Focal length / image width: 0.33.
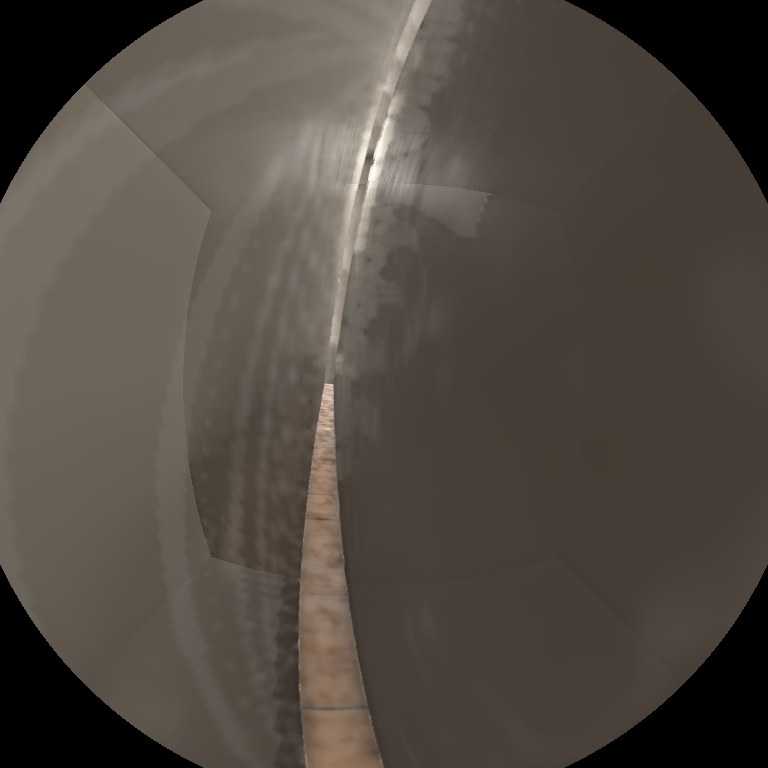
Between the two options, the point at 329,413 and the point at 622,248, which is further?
the point at 329,413

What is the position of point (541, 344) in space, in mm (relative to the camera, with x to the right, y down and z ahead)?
(50, -12, 70)

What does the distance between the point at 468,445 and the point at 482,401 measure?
0.021m

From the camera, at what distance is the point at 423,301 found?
0.185m

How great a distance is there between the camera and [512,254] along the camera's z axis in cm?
8.4

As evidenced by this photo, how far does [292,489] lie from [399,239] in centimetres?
36.2

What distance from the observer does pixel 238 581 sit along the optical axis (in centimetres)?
7.9

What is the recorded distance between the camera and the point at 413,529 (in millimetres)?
150

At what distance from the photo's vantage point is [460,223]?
0.422ft

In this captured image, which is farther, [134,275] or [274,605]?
[274,605]

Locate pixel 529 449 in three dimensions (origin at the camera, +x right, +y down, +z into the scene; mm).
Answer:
(46, 21, 70)

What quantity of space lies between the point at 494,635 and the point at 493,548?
1.50 inches

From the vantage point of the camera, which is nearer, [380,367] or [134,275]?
[134,275]

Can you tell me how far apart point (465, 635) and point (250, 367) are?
0.159 metres

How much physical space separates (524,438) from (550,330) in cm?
3.5

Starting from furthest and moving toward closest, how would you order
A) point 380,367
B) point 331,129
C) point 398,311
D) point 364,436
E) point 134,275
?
point 364,436 → point 380,367 → point 398,311 → point 331,129 → point 134,275

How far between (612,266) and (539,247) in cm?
3.2

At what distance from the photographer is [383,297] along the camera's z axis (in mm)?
352

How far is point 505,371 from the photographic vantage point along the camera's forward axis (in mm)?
87

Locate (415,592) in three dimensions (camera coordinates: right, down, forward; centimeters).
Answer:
(2.0, 13.5, 12.7)

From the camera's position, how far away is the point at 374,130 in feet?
6.116

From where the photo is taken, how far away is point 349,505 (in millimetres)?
476

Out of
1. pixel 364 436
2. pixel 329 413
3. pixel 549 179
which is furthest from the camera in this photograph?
pixel 329 413
